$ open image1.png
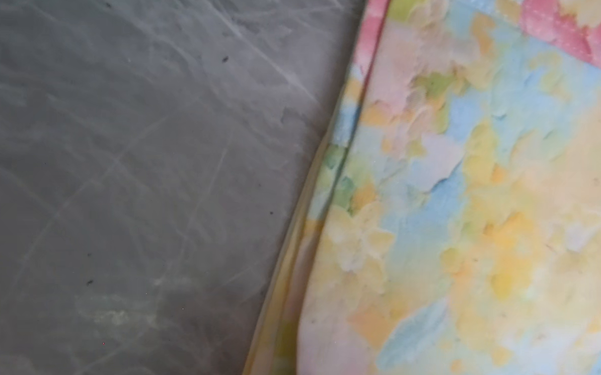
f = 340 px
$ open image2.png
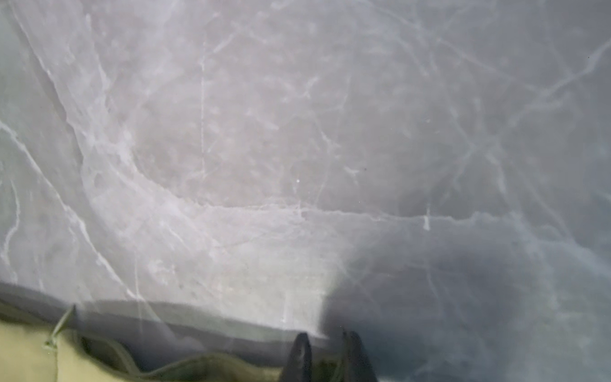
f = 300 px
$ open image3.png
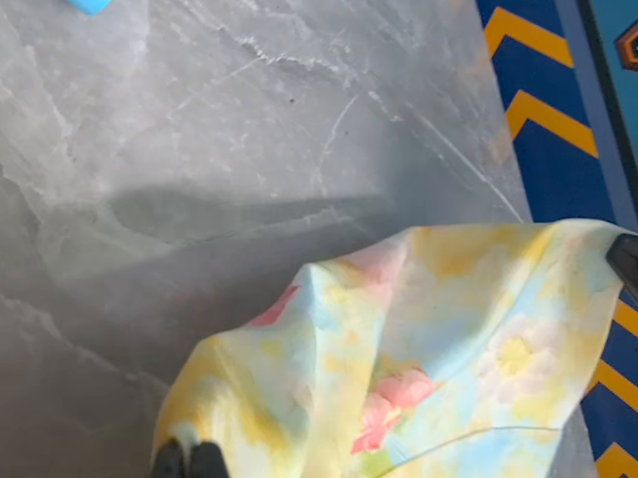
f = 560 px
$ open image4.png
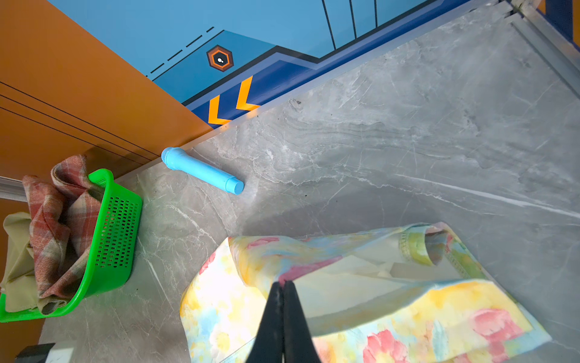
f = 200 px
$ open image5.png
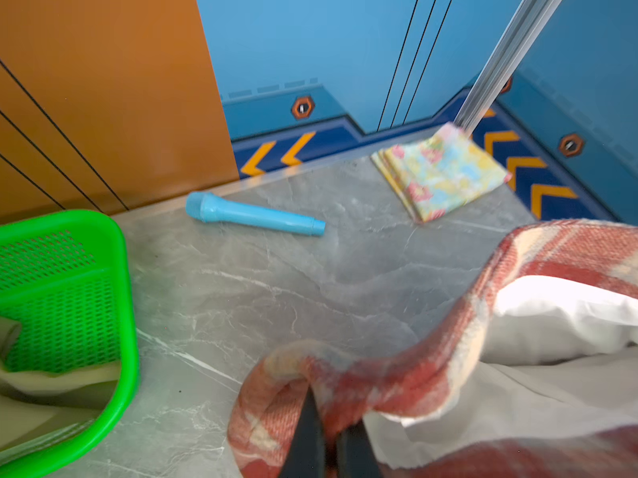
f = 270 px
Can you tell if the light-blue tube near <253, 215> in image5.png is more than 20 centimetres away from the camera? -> yep
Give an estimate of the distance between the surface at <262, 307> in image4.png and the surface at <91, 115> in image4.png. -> approximately 49.7 centimetres
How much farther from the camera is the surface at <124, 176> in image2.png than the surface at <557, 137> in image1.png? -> 3.8 centimetres
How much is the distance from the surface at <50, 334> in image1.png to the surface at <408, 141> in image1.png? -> approximately 11.2 centimetres
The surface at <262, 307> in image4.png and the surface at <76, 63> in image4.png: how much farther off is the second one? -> approximately 6.8 centimetres
